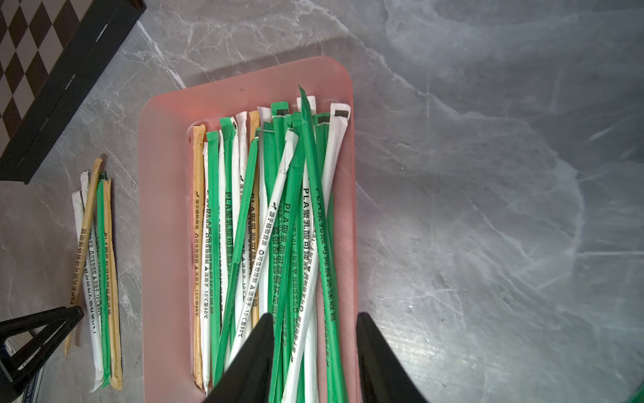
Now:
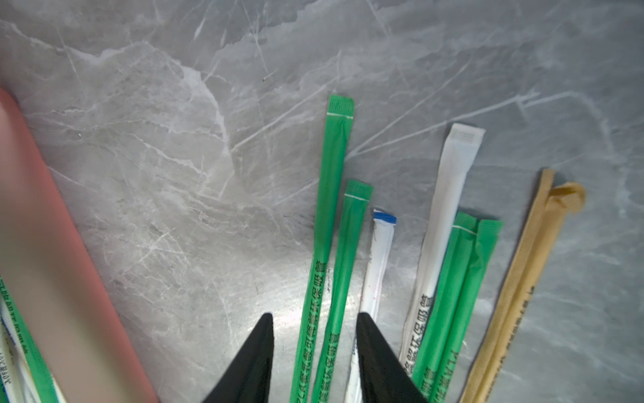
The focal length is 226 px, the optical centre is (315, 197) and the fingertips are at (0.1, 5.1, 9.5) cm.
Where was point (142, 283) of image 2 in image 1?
[399, 317]
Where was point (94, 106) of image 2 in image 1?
[432, 152]
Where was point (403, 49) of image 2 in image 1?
out of view
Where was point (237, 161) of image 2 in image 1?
[581, 267]
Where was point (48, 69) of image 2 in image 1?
[399, 104]
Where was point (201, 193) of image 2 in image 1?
[515, 275]
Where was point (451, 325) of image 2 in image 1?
out of view
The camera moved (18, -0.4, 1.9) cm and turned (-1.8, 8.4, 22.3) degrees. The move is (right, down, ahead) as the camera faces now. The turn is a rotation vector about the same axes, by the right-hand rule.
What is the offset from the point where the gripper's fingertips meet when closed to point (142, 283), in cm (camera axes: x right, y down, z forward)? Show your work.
In image 1: (399, 317)
Lens distortion: small
Without the rotation = (399, 317) rotated by (1.8, -8.4, -22.3) degrees = (398, 270)
Disparity in x = 398 − 142 = 256 px
Pixels from centre = 398 − 315 = 83 px
Depth = (focal length × move right − pixels from centre × move ahead) ÷ disparity = (226 × 18 − 83 × 1.9) ÷ 256 = (4068 − 157.7) ÷ 256 = 3910.3 ÷ 256 = 15.3 cm
Right of the camera ≈ -11.8 cm
Down from the camera ≈ 5.4 cm
Offset = (right, down, depth) − fingertips = (-11.8, 5.4, 15.3) − (0.1, 5.1, 9.5) = (-11.9, 0.3, 5.8) cm
Would closing now pinch that exact spot? no
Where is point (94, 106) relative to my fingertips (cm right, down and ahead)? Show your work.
In image 1: (432, 152)
Lens distortion: small
Without the rotation = (432, 152) rotated by (1.8, -8.4, -22.3) degrees = (369, 114)
Disparity in x = 369 − 94 = 275 px
Pixels from centre = 369 − 315 = 54 px
Depth = (focal length × move right − pixels from centre × move ahead) ÷ disparity = (226 × 18 − 54 × 1.9) ÷ 275 = (4068 − 102.6) ÷ 275 = 3965.4 ÷ 275 = 14.4 cm
Right of the camera ≈ -14.2 cm
Down from the camera ≈ -5.4 cm
Offset = (right, down, depth) − fingertips = (-14.2, -5.4, 14.4) − (0.1, 5.1, 9.5) = (-14.3, -10.5, 4.9) cm
Would closing now pinch that exact spot? no
